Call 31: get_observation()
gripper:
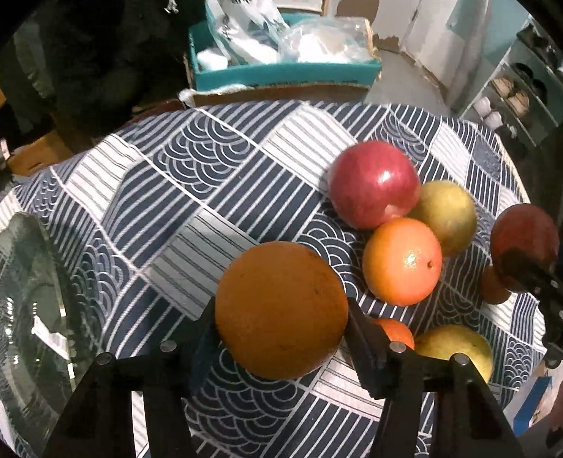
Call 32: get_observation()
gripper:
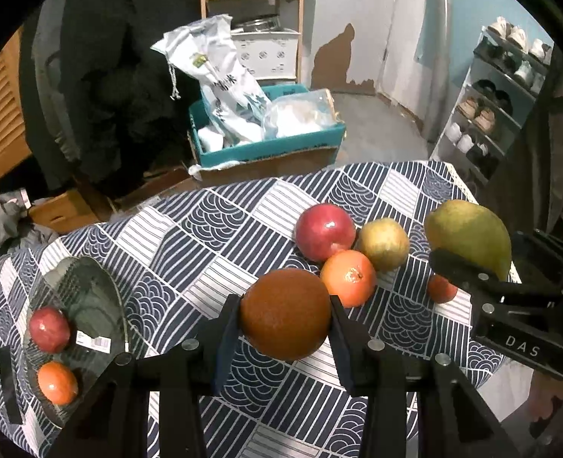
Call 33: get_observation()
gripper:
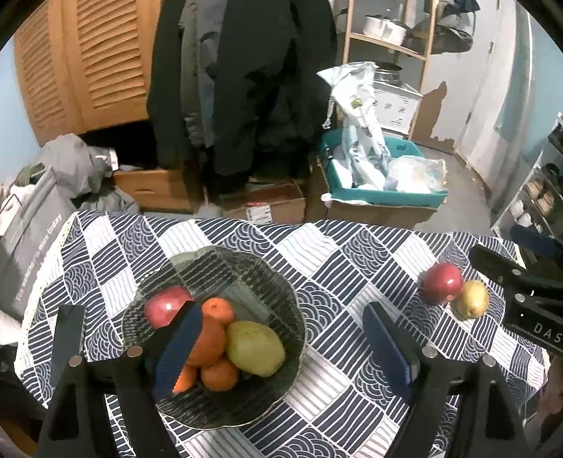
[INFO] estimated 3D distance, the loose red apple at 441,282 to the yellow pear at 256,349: 0.287 meters
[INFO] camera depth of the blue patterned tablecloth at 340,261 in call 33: 0.348 meters
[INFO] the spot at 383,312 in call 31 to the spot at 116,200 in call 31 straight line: 0.243 meters
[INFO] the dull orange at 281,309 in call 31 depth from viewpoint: 0.080 meters
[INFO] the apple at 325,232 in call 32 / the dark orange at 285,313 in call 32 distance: 0.170 meters
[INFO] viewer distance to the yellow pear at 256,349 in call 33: 0.226 meters
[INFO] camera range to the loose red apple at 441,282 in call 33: 0.293 meters
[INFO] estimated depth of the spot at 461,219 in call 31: 0.150 meters
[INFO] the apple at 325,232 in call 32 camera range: 0.255 meters
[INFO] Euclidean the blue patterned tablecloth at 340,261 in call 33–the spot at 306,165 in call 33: 0.475 meters
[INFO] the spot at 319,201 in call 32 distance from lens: 0.345 meters
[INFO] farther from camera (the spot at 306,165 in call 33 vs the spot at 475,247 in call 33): the spot at 306,165 in call 33
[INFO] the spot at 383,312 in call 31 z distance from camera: 0.172 meters
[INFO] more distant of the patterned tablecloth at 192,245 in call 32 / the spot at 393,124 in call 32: the spot at 393,124 in call 32
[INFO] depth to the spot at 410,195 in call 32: 0.372 meters
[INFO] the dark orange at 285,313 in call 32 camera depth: 0.094 meters
